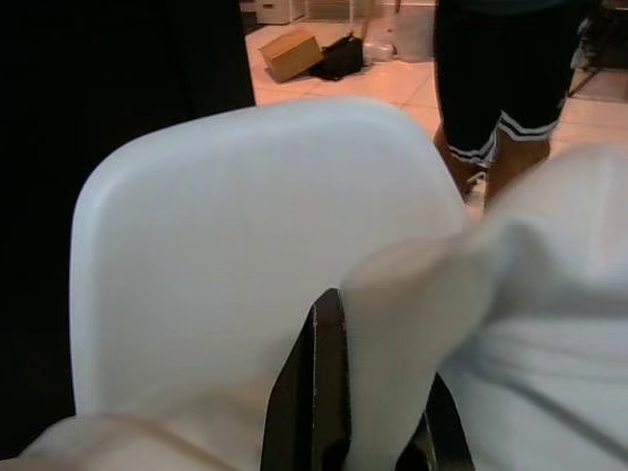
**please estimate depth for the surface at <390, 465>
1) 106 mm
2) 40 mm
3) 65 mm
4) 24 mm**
3) 65 mm

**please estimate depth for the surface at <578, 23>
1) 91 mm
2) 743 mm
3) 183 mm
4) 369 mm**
2) 743 mm

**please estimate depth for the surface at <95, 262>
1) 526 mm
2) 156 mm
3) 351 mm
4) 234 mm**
3) 351 mm

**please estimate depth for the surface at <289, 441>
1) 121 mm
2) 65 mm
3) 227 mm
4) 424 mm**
2) 65 mm

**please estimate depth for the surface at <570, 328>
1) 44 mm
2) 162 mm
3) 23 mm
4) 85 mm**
4) 85 mm

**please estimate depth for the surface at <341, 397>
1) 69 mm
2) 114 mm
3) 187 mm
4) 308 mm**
1) 69 mm

